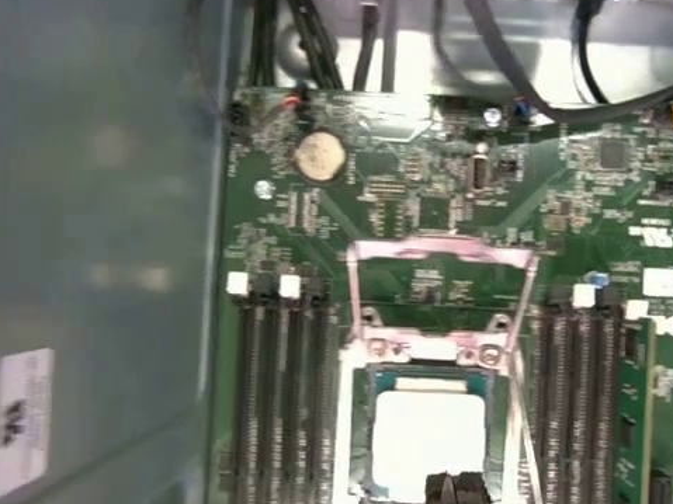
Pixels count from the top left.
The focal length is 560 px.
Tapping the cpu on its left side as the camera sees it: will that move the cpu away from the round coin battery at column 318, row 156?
Yes.
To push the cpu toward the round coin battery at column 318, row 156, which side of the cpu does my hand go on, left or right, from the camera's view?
Right.
